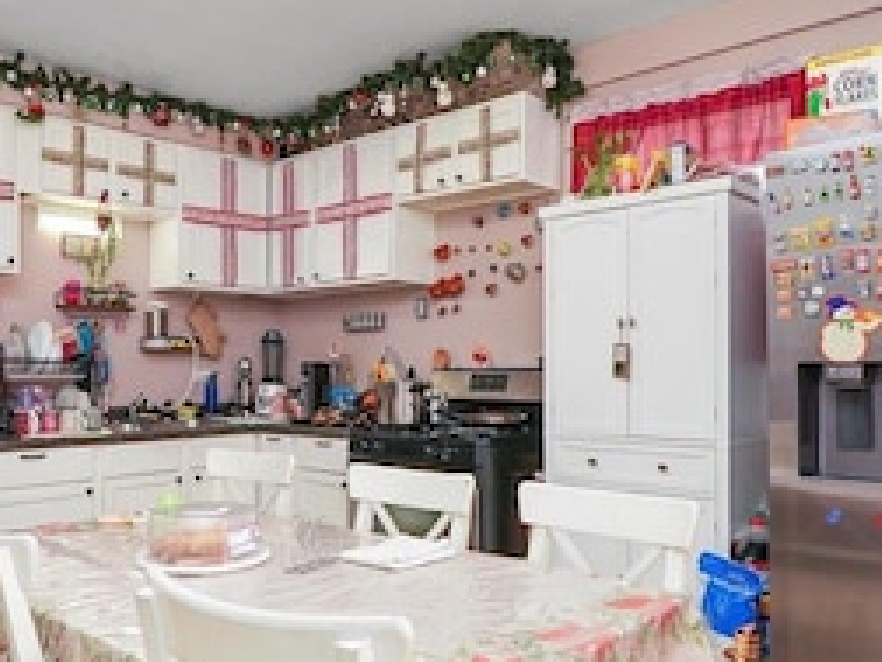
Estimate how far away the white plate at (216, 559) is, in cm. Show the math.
Endpoints: (145, 565), (270, 552)
True size ~ 27.8 cm
Size in pixels = sqrt((270 - 145)**2 + (565 - 552)**2) = 126 px
Focal length ~ 830 px
Distance = focal length * true size / size in pixels = 830 * 27.8 / 126 = 183.1 cm
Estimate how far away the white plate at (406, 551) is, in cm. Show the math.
Endpoints: (342, 553), (454, 553)
True size ~ 26.7 cm
Size in pixels = 454 - 342 = 112 px
Distance = focal length * true size / size in pixels = 830 * 26.7 / 112 = 197.9 cm
